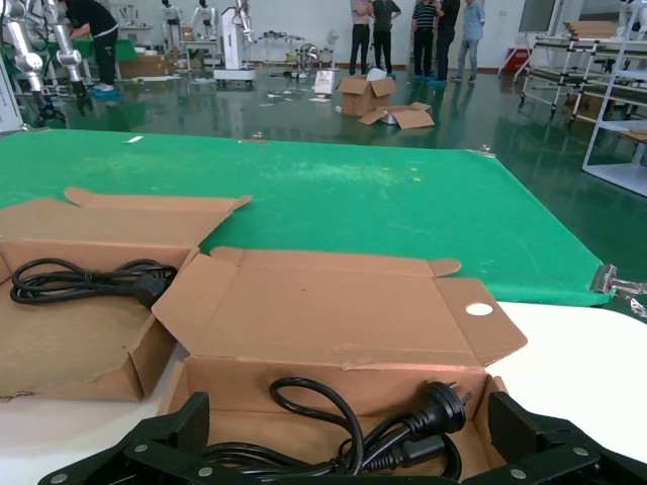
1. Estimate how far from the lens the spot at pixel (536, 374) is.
~0.371 metres
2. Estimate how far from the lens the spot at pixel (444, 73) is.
~4.885 metres
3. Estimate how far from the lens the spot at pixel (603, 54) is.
~3.280 metres
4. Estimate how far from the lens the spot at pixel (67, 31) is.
~2.323 metres
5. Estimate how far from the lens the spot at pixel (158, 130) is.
~3.258 metres
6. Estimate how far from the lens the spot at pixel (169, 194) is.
~0.670 metres
